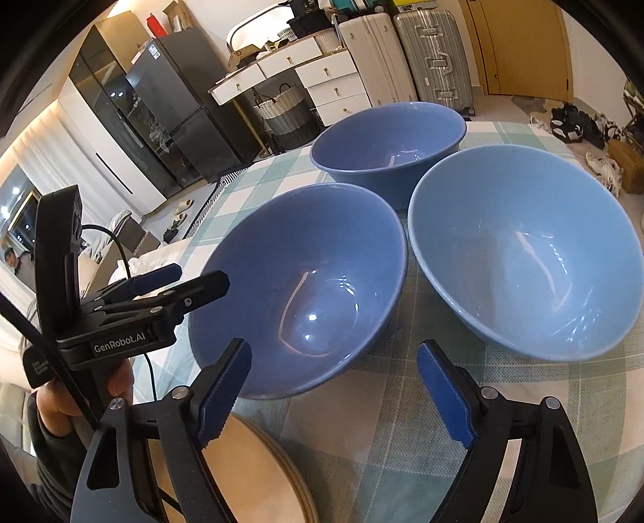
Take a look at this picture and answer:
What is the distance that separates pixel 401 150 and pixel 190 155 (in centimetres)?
233.6

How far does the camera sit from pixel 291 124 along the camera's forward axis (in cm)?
157.5

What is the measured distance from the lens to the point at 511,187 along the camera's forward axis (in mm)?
159

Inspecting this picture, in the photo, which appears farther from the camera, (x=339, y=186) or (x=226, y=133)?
(x=226, y=133)

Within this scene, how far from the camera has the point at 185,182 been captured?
2302 millimetres

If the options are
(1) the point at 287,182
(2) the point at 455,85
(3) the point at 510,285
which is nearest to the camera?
(3) the point at 510,285

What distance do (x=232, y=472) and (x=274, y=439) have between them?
0.191 ft

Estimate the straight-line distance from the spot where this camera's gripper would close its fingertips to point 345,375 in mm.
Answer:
86

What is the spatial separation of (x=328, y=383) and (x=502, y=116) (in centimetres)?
185.5

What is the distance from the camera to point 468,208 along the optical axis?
0.172 m

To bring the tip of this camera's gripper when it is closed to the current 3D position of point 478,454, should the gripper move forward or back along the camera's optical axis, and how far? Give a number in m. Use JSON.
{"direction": "back", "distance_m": 0.085}

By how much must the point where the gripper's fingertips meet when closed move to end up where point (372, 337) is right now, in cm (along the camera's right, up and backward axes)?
(1.8, 0.7, 1.1)

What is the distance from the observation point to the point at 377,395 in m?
0.181

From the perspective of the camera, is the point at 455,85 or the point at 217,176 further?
the point at 217,176

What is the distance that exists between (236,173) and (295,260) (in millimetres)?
2080

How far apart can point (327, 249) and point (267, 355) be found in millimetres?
111

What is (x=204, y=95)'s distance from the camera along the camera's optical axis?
134.8 cm

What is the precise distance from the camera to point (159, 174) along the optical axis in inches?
85.65

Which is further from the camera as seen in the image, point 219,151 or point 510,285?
point 219,151

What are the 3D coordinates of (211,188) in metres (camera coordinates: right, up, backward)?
(-1.169, 0.856, -2.057)

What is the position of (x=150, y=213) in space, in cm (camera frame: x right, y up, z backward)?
(-265.3, 94.1, -278.9)

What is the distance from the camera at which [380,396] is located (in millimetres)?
179

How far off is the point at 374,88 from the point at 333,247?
1.549 meters

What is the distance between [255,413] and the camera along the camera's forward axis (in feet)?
0.684

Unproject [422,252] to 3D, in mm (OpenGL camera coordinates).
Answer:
(50, 14, -131)

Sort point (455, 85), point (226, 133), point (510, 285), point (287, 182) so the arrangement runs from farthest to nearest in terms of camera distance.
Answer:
point (226, 133), point (455, 85), point (287, 182), point (510, 285)

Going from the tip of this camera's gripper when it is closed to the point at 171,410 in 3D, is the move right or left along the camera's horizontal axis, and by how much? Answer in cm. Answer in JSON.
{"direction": "left", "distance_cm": 5.2}
